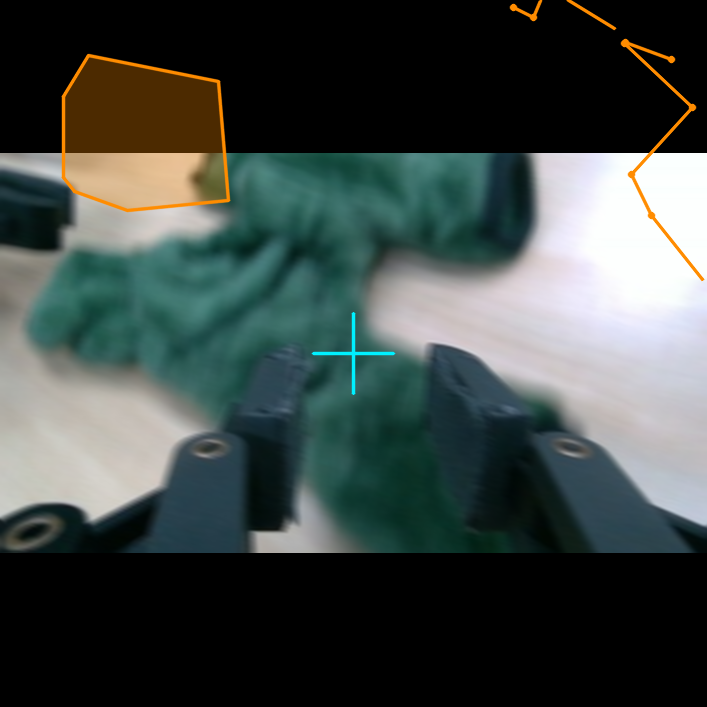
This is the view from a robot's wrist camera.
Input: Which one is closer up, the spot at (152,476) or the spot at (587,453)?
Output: the spot at (587,453)
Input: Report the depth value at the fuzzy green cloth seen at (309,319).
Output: 0.172m
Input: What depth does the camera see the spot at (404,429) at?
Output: 0.128m
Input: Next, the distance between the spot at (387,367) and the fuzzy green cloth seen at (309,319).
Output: 0.042m
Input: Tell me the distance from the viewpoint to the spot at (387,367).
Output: 0.149m
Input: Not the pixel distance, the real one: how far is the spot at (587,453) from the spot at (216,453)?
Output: 0.060m
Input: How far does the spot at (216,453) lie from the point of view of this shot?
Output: 0.068m
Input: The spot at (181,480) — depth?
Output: 0.060m
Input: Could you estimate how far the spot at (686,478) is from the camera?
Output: 0.125m
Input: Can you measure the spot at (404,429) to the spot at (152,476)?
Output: 0.096m
